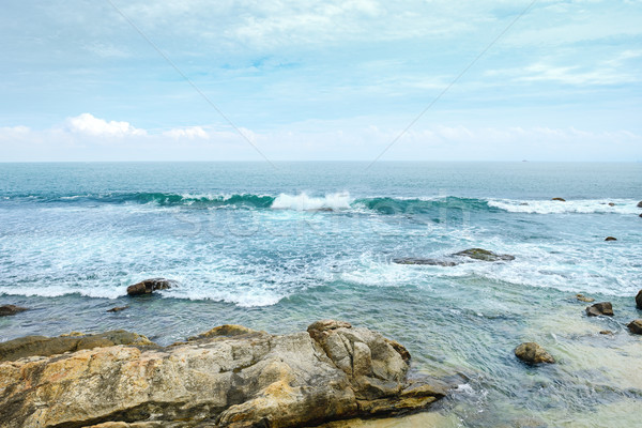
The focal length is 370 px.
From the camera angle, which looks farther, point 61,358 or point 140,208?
point 140,208

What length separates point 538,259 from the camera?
18266 millimetres

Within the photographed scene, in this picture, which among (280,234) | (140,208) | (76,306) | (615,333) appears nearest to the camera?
(615,333)

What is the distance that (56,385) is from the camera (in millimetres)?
5996

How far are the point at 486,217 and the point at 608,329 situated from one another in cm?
2200

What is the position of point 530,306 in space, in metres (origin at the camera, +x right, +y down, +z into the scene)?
(7.16, 3.17, 12.56)

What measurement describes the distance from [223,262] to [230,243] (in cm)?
405

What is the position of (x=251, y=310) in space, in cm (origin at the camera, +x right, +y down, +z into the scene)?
(-239, 336, 1273)

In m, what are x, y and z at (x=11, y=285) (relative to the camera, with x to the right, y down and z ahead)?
(-12.68, 2.91, 15.02)

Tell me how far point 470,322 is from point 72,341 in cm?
1075

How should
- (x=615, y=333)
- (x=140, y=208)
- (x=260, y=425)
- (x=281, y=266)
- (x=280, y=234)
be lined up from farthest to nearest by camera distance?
(x=140, y=208) → (x=280, y=234) → (x=281, y=266) → (x=615, y=333) → (x=260, y=425)

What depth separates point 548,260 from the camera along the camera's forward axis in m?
18.0

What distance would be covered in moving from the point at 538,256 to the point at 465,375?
1314 centimetres

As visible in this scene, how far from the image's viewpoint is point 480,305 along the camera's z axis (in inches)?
500

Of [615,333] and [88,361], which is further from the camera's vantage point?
[615,333]

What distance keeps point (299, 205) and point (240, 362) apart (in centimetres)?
3080

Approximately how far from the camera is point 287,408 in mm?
5992

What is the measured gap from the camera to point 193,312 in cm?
1260

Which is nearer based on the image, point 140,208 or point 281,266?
point 281,266

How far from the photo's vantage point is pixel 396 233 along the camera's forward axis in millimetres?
25078

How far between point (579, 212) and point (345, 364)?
36.0 meters

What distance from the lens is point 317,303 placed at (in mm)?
13312

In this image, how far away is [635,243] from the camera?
21750mm
